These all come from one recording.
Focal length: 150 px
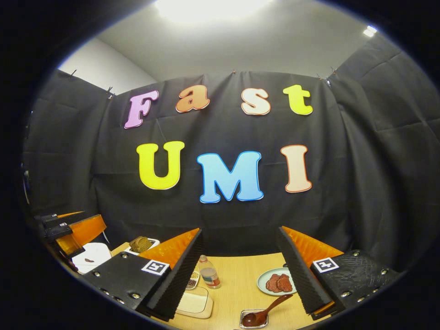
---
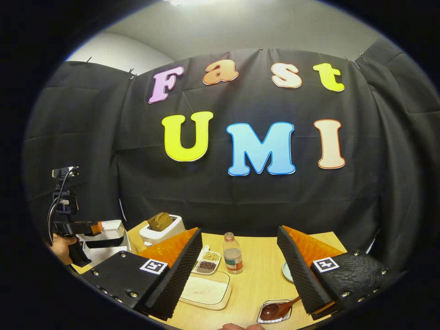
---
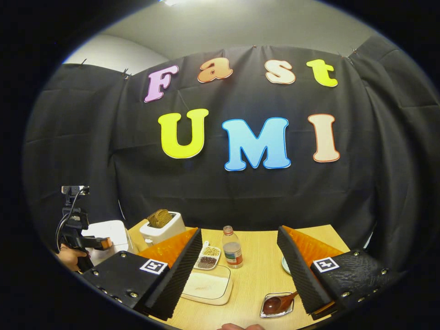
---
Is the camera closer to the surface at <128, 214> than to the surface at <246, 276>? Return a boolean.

False

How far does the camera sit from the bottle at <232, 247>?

About 40.1cm from the camera.

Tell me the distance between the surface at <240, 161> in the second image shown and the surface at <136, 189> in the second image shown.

Close to 74.7cm.

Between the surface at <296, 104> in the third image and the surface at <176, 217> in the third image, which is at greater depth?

The surface at <296, 104> in the third image is further away.

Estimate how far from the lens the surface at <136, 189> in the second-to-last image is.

Close to 90.7cm.

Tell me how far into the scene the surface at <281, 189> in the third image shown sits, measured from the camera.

73.1cm.

